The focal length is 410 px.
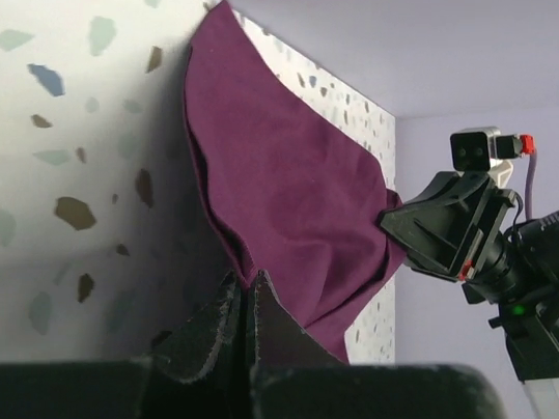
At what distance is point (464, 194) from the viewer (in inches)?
13.87

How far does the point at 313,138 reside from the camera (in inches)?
13.45

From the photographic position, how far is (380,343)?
27.57 inches

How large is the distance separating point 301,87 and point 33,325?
30.4 centimetres

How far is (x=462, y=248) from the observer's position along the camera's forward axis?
0.34 m

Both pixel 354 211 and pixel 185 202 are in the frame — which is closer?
pixel 185 202

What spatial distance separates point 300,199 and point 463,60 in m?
0.26

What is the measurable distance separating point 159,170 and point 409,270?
723 millimetres

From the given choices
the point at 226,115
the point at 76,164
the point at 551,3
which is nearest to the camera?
the point at 76,164

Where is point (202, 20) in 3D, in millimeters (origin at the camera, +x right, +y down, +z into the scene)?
(-47, -117, 246)

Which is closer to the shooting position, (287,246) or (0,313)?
(0,313)

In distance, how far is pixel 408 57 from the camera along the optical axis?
16.25 inches

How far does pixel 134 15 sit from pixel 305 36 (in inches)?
7.20

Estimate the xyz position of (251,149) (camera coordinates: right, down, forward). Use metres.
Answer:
(-0.019, -0.041, 0.276)

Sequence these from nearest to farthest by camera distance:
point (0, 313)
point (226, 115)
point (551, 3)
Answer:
point (0, 313) < point (226, 115) < point (551, 3)

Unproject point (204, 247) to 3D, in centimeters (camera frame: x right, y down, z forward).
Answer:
(-4.7, 2.4, 25.2)

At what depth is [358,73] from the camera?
0.47m

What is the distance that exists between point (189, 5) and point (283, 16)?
90 mm

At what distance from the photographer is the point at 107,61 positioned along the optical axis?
183mm

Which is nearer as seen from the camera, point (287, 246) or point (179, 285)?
point (179, 285)

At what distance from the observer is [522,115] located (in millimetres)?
743

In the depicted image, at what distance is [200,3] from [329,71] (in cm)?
23.2

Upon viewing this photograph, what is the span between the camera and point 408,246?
333 mm
